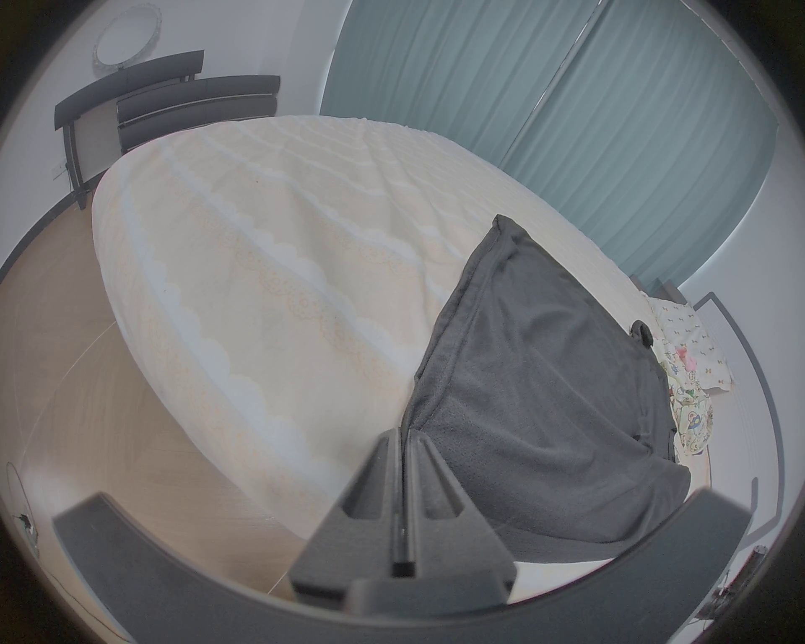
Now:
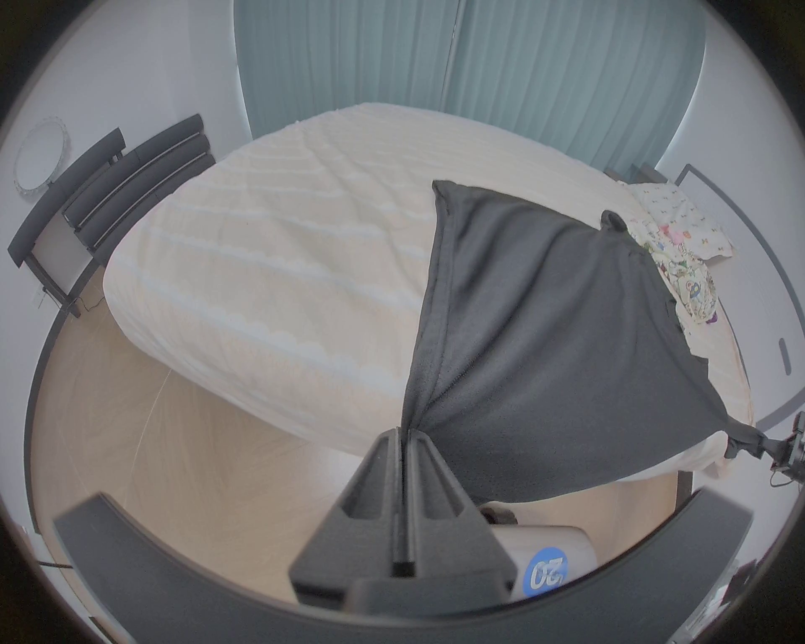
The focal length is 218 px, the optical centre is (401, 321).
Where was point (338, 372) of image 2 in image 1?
[274, 452]
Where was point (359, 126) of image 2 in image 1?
[422, 147]
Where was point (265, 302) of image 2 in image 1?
[216, 287]
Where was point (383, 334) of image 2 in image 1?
[367, 414]
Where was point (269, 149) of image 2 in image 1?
[325, 128]
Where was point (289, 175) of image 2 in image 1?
[332, 156]
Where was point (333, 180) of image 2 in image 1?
[377, 179]
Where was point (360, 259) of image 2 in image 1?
[375, 281]
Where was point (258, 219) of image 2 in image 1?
[272, 182]
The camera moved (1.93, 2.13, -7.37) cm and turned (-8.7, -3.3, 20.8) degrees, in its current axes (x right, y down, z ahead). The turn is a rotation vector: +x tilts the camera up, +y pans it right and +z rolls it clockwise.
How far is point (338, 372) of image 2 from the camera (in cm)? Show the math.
Match in image 1: (274, 452)
Lens distortion: too large to triangulate
Depth: about 16.6 cm
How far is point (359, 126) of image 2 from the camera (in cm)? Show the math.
Match in image 1: (422, 147)
Lens distortion: too large to triangulate
Depth: about 54.8 cm
